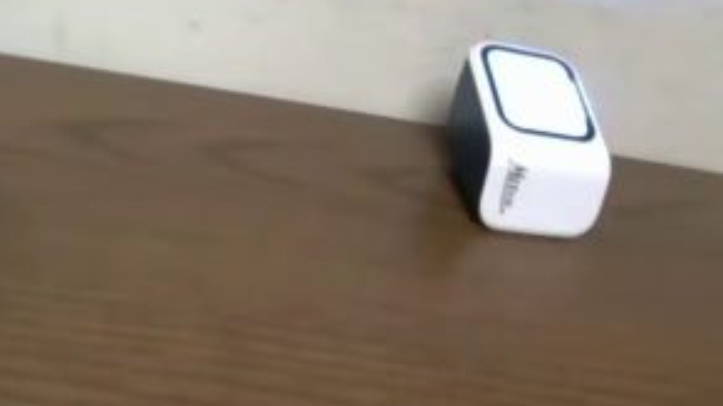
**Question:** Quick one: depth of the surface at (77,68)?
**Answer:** 567 millimeters

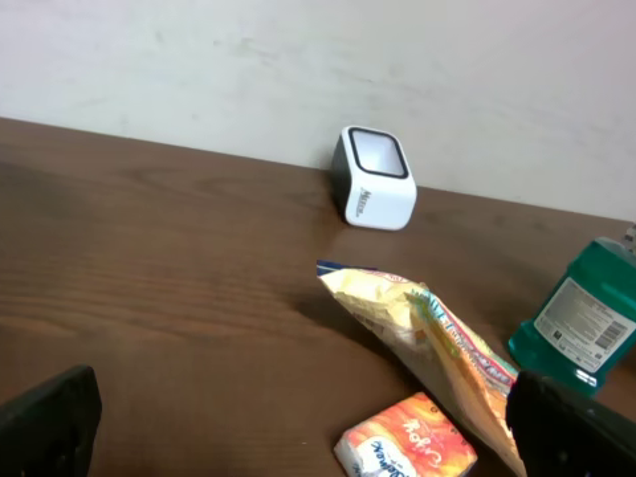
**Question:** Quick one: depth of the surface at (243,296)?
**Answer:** 364 millimeters

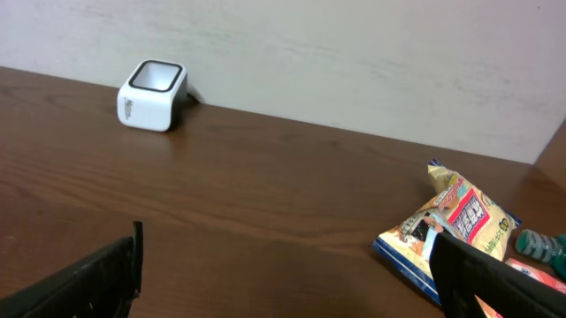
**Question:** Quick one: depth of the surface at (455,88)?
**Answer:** 508 millimeters

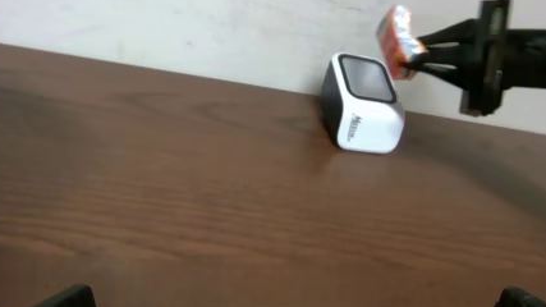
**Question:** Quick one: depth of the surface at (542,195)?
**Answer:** 553 millimeters

